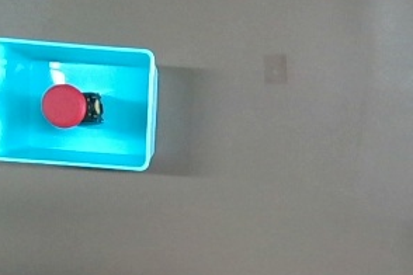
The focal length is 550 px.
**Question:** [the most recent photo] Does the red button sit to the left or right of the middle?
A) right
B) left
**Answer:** B)

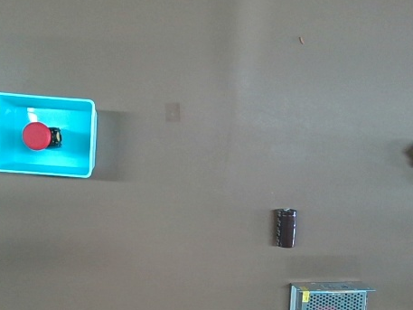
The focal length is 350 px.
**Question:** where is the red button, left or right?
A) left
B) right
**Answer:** A)

